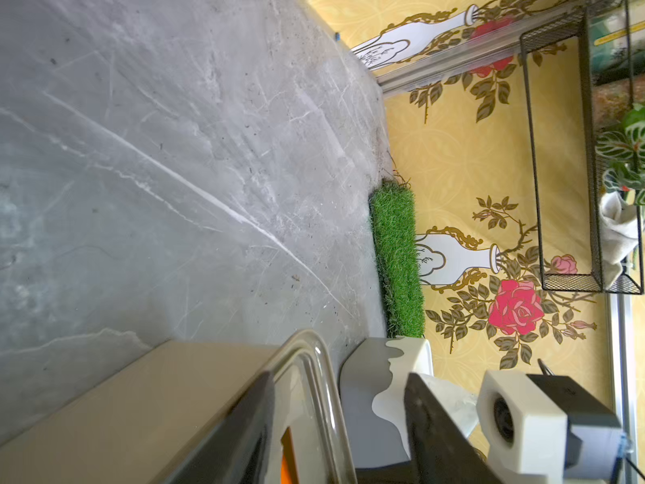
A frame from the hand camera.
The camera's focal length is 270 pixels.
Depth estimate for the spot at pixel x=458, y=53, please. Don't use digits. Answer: Five hundred fifty-seven millimetres
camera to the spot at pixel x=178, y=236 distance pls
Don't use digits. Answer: One hundred seventy-three millimetres
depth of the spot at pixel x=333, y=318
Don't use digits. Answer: Three hundred thirty-three millimetres
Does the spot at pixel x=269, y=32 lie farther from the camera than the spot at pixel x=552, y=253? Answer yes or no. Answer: No
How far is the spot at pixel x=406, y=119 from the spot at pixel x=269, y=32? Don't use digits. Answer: Four hundred seventy-nine millimetres
